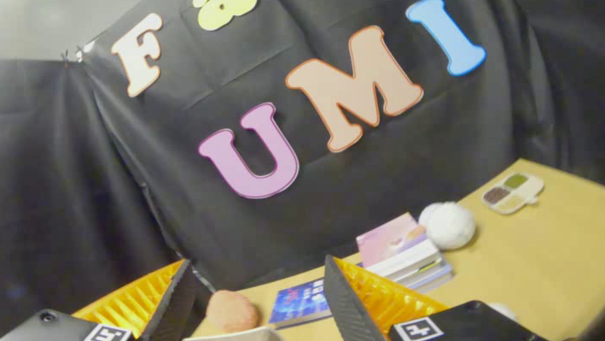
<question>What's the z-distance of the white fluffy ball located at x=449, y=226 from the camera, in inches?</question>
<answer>about 21.9 in</answer>
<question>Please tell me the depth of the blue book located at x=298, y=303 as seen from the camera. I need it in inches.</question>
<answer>about 25.0 in</answer>
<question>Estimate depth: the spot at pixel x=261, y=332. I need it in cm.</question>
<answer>about 39.1 cm</answer>
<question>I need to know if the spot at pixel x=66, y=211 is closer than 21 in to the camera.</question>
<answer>no</answer>
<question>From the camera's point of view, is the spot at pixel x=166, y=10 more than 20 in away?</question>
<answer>yes</answer>
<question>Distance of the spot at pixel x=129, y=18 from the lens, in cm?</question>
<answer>about 83.5 cm</answer>
